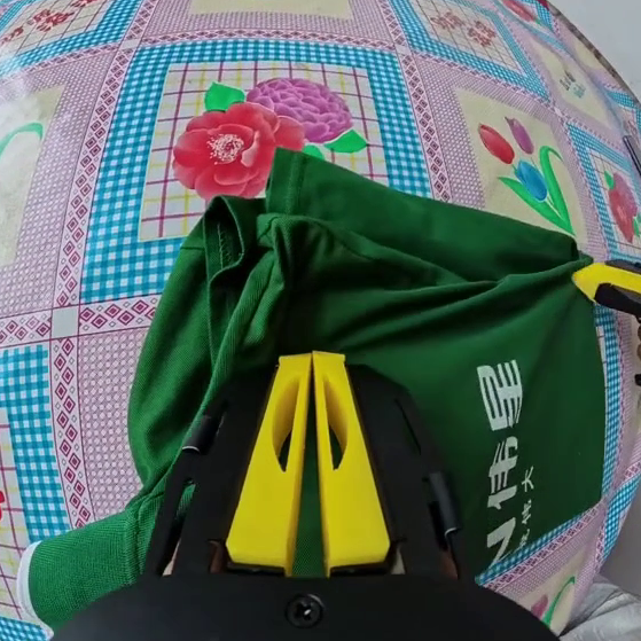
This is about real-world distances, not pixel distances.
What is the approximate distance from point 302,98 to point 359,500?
25.6 cm

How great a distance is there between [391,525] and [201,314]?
5.22 inches

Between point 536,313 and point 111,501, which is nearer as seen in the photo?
point 111,501

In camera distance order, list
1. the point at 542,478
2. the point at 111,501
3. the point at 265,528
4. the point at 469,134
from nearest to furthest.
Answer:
1. the point at 265,528
2. the point at 111,501
3. the point at 542,478
4. the point at 469,134

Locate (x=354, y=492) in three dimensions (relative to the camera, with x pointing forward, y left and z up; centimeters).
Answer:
(7.0, -0.8, -4.1)

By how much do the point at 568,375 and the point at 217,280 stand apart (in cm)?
26.5

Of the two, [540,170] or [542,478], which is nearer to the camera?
[542,478]

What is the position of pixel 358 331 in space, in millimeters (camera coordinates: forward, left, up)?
(172, -20, -6)

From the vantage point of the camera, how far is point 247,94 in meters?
0.203

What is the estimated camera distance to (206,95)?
195mm

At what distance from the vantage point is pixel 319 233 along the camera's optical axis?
16.1 centimetres

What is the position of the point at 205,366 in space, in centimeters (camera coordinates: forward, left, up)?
(15.0, 5.6, -2.1)

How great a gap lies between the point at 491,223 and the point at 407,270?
0.086 meters

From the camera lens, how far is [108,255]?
161mm

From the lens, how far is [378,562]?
0.180 feet

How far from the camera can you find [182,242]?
0.568 feet

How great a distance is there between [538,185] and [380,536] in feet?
1.128

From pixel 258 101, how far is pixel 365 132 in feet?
0.263

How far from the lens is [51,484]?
0.127 metres

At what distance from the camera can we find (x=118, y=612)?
34 millimetres

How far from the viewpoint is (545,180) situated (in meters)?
0.271

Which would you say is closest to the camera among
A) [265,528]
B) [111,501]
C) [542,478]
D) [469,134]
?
[265,528]

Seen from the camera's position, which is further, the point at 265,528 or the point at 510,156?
the point at 510,156
